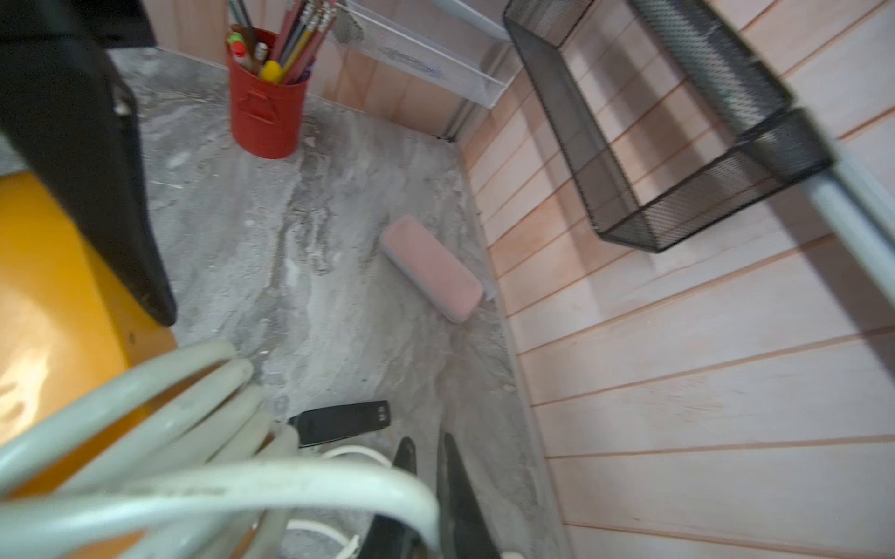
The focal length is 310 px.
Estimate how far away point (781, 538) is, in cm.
28.0
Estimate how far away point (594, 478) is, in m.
0.425
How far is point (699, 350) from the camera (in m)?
0.341
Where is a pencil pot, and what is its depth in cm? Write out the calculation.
Position in the image: (265, 105)
Edge pixels: (230, 101), (301, 114)
Apparent size = sqrt((301 - 230)^2 + (114 - 101)^2) = 72 px
True size: about 8.8 cm
Distance from the camera = focal length * true size / apparent size = 310 * 8.8 / 72 = 37.9 cm
